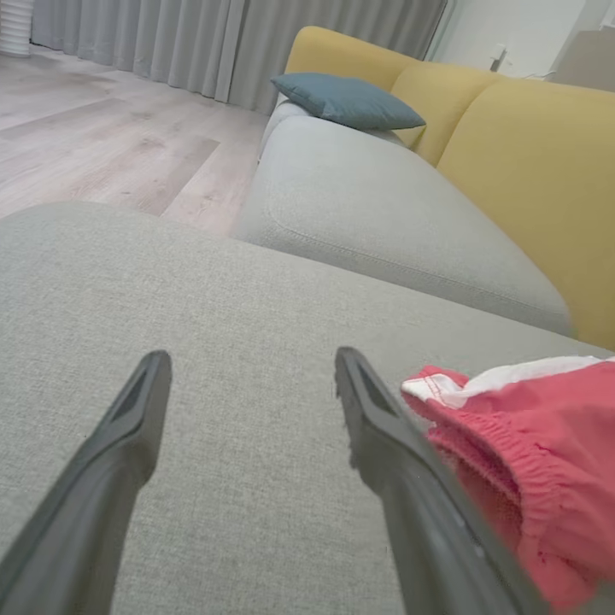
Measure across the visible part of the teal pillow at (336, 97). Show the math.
Actual span ≈ 65.2 cm
Opposite edges: (273, 78), (423, 124)
Span in the image = √((423 − 273)² + (124 − 78)²) = 157 px
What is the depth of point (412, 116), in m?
1.628
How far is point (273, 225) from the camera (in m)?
0.639
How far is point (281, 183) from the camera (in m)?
0.763
